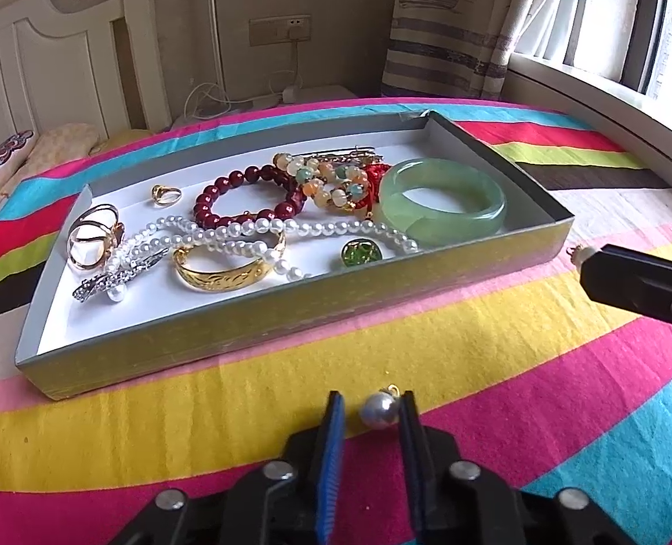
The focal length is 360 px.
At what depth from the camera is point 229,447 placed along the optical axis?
0.114 m

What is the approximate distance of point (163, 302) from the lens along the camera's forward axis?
0.163 meters

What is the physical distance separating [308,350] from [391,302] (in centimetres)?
4.1

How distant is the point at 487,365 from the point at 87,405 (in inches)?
7.00

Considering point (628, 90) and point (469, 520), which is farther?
point (628, 90)

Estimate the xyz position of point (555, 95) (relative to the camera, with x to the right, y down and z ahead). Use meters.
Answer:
(0.348, -0.310, 0.459)

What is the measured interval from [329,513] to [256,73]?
1.079 m

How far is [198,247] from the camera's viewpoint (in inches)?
7.48

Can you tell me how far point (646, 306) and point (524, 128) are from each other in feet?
1.110

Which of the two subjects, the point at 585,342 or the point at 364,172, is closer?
the point at 585,342

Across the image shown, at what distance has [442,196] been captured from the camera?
22.3 cm

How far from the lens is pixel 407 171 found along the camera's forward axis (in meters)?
0.216

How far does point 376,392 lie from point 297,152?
19.7 centimetres

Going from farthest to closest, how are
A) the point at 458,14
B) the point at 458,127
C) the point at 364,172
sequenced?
1. the point at 458,14
2. the point at 458,127
3. the point at 364,172

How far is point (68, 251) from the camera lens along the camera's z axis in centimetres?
17.3

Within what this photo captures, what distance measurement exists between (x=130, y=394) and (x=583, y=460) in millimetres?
188

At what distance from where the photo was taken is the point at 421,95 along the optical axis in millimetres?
734

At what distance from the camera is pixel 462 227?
174 mm

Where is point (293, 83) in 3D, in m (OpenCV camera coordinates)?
(-0.136, -0.565, 0.957)

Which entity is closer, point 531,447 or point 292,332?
point 531,447

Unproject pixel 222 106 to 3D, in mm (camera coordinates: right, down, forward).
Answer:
(-310, -450, 854)

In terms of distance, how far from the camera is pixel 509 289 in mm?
165

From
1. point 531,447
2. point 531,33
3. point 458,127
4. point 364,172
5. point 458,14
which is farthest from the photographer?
point 458,14
